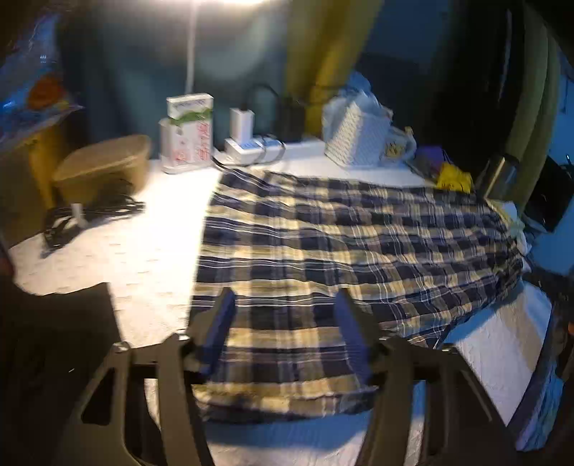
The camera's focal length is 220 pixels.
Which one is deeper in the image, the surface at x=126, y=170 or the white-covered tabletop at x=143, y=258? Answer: surface at x=126, y=170
